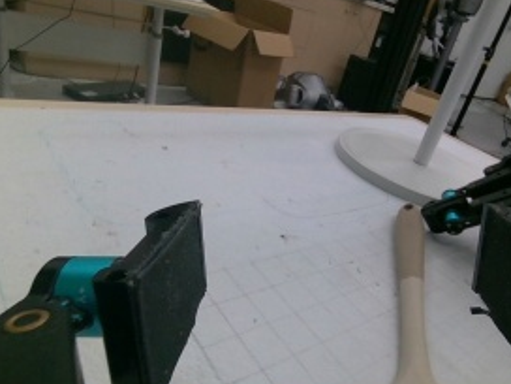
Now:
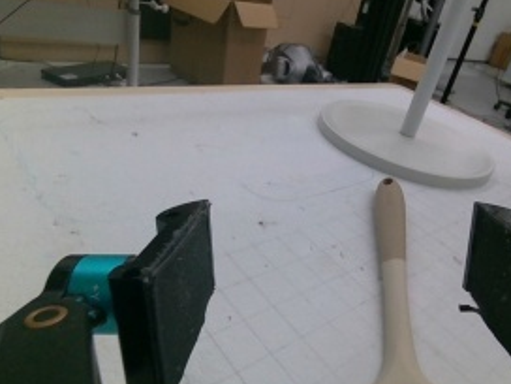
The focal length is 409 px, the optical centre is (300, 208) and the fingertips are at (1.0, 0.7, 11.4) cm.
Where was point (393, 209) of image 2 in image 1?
[412, 233]
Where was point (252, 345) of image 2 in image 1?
[276, 346]
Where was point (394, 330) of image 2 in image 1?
[409, 341]
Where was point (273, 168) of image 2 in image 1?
[293, 187]
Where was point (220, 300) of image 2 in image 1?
[245, 303]
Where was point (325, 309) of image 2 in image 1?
[344, 318]
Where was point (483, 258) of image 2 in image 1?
[494, 260]
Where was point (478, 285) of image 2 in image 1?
[488, 287]
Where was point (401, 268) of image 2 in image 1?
[418, 286]
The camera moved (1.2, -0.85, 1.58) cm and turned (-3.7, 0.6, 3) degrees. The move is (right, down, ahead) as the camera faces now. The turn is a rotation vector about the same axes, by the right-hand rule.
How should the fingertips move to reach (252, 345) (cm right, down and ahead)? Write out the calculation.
Same point in image 1: (276, 346)
Lens distortion: small
Without the rotation = (276, 346) rotated by (3.7, -0.6, -3) degrees = (279, 318)
Disparity in x = 279 - 252 = 27 px
Pixels from centre = 279 - 300 = -21 px
Depth = (focal length * move right - pixels from centre * move ahead) / disparity = (409 * 1.2 - (-21) * 1.58) / 27 = (490.8 - (-33.18)) / 27 = 523.98 / 27 = 19.4 cm
Right of the camera = (x - centre x) * depth / focal length = (252 - 300) * 19.4 / 409 = -2.3 cm
Down from the camera = (y - centre y) * depth / focal length = (345 - 208) * 19.4 / 409 = 6.5 cm
From the fingertips = (right, down, depth) - fingertips = (-2.3, 6.5, 19.4) - (1.0, 0.7, 11.4) = (-3.3, 5.8, 8.0) cm
Is that point where the fingertips would close? no
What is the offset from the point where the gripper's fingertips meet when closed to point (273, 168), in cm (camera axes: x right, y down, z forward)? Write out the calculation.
Same point in image 1: (293, 187)
Lens distortion: small
Without the rotation = (293, 187) rotated by (3.7, -0.6, -3) degrees = (287, 161)
Disparity in x = 287 - 273 = 14 px
Pixels from centre = 287 - 300 = -13 px
Depth = (focal length * move right - pixels from centre * move ahead) / disparity = (409 * 1.2 - (-13) * 1.58) / 14 = (490.8 - (-20.54)) / 14 = 511.34 / 14 = 36.5 cm
Right of the camera = (x - centre x) * depth / focal length = (273 - 300) * 36.5 / 409 = -2.4 cm
Down from the camera = (y - centre y) * depth / focal length = (168 - 208) * 36.5 / 409 = -3.6 cm
From the fingertips = (right, down, depth) - fingertips = (-2.4, -3.6, 36.5) - (1.0, 0.7, 11.4) = (-3.4, -4.3, 25.1) cm
Is that point where the fingertips would close? no
